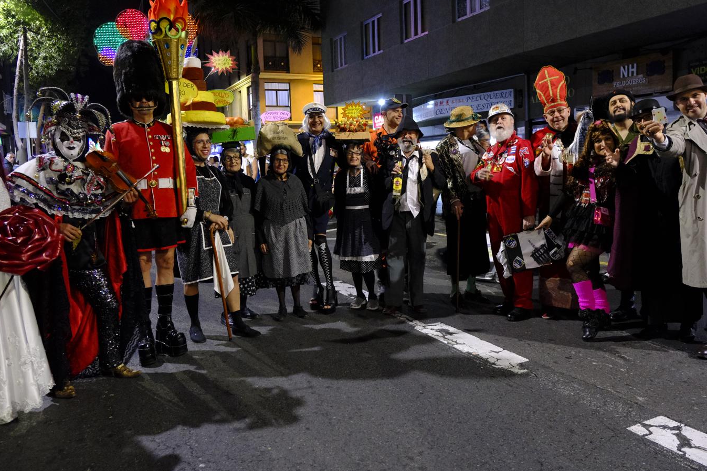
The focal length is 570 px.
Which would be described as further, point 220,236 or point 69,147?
point 220,236

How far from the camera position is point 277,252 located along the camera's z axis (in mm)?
6084

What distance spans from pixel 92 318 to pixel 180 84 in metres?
2.32

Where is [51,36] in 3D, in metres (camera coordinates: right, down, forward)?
(-15.14, -9.96, 28.85)

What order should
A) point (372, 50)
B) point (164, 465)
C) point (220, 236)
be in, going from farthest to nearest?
point (372, 50)
point (220, 236)
point (164, 465)

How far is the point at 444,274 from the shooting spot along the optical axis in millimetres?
8453

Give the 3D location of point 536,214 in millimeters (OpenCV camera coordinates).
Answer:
(2002, -232, 6217)

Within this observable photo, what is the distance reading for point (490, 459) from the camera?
9.92 ft

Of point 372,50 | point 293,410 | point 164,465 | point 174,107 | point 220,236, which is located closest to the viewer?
point 164,465

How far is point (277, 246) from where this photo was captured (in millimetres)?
6079

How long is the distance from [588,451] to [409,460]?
0.97 metres

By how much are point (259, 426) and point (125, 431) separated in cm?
82

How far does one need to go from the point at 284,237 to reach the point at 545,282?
9.04 feet

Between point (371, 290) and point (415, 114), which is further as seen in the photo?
point (415, 114)

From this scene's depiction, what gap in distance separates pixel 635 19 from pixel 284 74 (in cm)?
2779

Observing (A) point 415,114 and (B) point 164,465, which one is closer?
(B) point 164,465

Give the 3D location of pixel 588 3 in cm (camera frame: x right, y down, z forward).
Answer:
(490, -485, 1181)

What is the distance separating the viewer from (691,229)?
447 centimetres

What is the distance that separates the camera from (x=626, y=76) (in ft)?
43.0

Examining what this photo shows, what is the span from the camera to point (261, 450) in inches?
127

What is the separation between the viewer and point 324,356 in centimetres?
487

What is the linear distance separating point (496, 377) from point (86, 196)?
3.25 metres

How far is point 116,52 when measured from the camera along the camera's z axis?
4.98m
